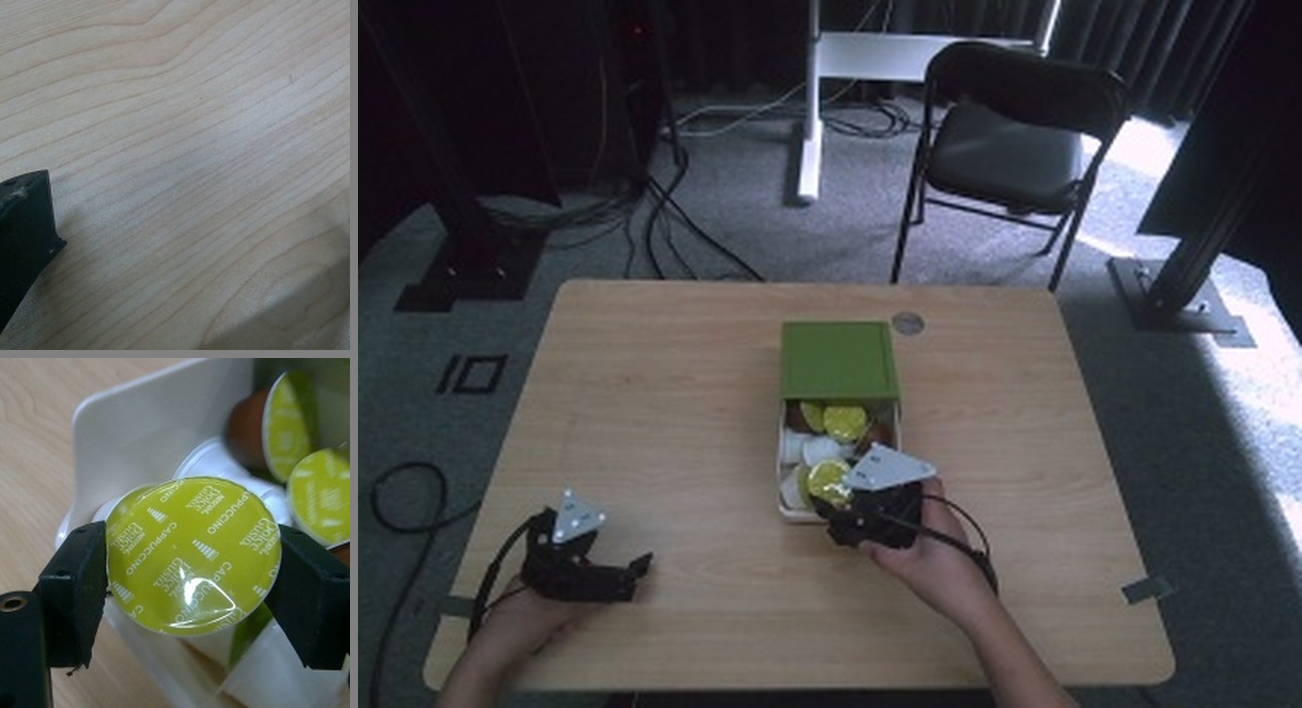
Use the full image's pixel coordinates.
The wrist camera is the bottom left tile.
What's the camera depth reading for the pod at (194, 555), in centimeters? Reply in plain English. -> Looking through the camera, the pod at (194, 555) is about 8.6 cm away.
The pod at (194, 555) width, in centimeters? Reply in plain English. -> The real-world width of the pod at (194, 555) is close to 4.8 cm.
